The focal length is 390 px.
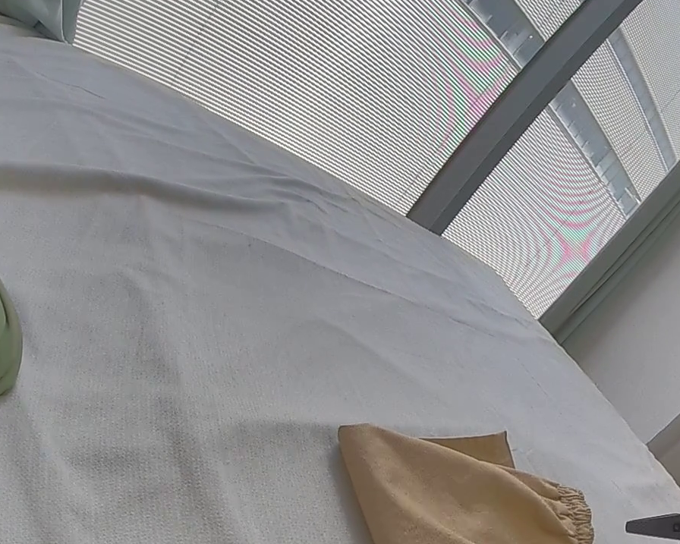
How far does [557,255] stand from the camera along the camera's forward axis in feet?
5.765

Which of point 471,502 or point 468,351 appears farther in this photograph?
point 468,351

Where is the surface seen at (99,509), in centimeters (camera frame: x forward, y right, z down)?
(16.8, -12.9, 10.8)

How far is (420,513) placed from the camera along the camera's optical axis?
0.717ft

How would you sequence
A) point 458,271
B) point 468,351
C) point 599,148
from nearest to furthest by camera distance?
1. point 468,351
2. point 458,271
3. point 599,148

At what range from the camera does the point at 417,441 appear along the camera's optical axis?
0.277m

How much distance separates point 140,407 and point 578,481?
51.9 cm

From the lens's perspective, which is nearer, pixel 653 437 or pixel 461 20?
pixel 461 20

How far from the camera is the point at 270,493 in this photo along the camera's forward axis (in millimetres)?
223

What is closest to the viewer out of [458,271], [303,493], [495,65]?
[303,493]

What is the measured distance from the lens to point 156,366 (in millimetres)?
267

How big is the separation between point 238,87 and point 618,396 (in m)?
2.042

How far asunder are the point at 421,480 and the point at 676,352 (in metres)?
1.927

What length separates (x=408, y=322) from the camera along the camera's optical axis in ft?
1.861

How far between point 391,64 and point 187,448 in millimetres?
1281

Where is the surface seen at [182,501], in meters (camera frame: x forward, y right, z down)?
(0.194, -0.094, 0.119)

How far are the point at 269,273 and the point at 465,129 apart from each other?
1236 mm

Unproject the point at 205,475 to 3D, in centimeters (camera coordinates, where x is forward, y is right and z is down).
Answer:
(21.4, -8.5, 11.3)

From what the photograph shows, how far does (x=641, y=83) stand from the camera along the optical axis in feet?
4.496

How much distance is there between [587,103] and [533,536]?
5.496ft

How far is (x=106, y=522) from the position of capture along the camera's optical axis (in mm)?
164

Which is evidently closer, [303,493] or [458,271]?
[303,493]

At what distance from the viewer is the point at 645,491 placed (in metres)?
0.515
